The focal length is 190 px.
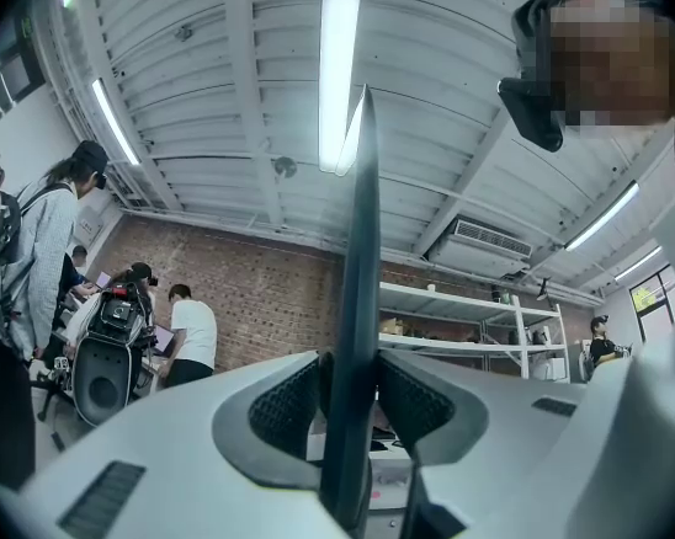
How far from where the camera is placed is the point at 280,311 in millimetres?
2014

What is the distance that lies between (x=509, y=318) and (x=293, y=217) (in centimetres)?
315.4

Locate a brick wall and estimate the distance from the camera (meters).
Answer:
(256, 297), 2.073 meters

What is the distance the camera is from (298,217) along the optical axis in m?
2.535

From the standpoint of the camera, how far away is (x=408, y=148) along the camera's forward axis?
1.425 meters

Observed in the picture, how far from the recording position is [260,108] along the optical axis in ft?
4.169

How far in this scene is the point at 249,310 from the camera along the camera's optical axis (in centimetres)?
199.6

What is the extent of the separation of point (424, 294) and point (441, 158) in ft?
4.206

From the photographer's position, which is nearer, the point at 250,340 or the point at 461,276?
the point at 250,340

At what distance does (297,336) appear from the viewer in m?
1.907

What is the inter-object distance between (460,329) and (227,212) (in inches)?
148.13

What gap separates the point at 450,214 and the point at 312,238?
5.349 ft

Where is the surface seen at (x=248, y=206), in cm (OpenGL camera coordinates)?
(-131.3, 92.2, -250.3)

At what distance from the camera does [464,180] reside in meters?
1.446

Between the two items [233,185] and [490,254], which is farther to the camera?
[233,185]

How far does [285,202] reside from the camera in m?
2.328

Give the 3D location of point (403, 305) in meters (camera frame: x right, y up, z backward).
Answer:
(0.699, -0.391, -1.893)
